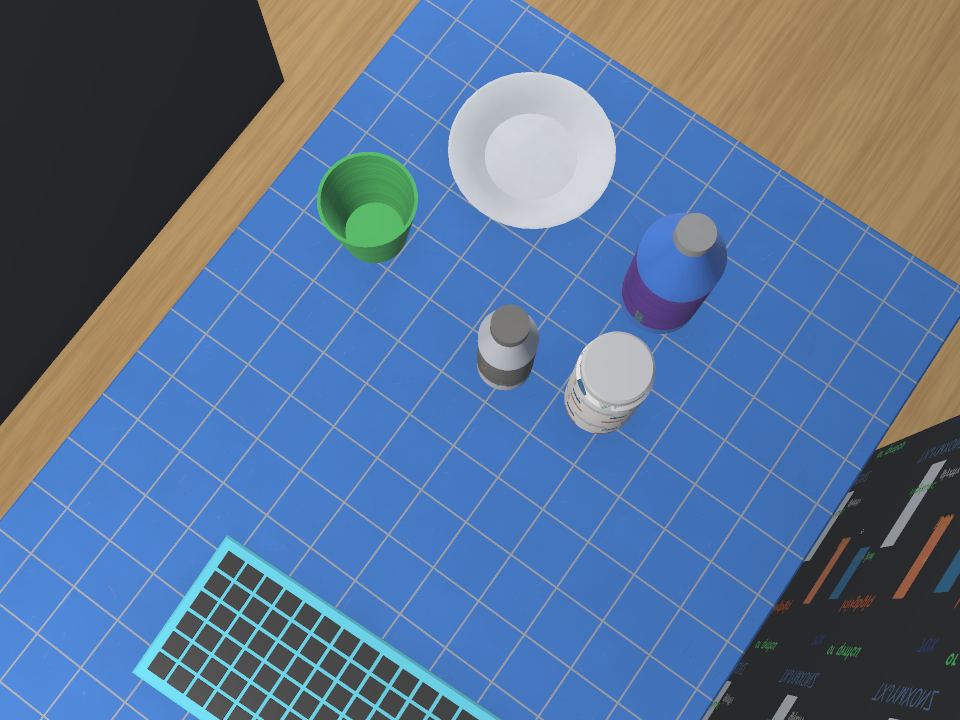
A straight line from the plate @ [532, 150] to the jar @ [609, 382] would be 27.6 centimetres long.
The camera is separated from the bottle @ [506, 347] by 87.6 centimetres.
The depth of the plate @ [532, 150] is 103.2 centimetres.
